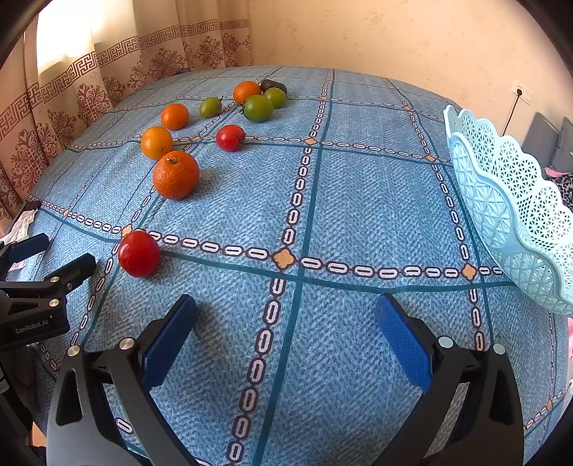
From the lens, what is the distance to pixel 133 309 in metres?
0.107

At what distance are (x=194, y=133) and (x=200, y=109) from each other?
4.8 cm

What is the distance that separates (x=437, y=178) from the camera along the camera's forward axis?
0.161 meters

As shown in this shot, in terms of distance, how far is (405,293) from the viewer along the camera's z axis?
0.359ft

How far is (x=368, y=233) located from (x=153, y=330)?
0.132 m

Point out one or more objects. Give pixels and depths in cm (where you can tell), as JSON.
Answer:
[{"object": "socket", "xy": [521, 94]}, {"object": "small red tomato", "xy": [230, 137], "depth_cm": 18.0}, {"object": "light blue lattice basket", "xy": [509, 212]}, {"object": "dark avocado", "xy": [273, 85], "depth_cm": 24.9}, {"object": "yellow-orange fruit", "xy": [157, 142], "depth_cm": 17.6}]

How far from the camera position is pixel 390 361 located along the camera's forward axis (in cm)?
9.0

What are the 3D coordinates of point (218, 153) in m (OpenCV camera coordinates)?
(-0.062, -0.078, 0.194)

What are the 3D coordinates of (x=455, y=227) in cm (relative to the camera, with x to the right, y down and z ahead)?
(13.1, -0.6, 13.1)

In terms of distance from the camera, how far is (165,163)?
139 mm

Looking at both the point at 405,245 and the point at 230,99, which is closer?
the point at 405,245

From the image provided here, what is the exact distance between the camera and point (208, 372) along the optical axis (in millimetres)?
90

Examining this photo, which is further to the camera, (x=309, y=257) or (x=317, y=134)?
(x=317, y=134)

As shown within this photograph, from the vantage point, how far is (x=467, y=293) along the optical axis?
0.329 feet

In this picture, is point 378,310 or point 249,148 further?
point 249,148

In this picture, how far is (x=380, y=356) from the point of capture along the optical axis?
0.303ft

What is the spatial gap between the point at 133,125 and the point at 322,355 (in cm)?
39.2

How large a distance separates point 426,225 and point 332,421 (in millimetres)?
138
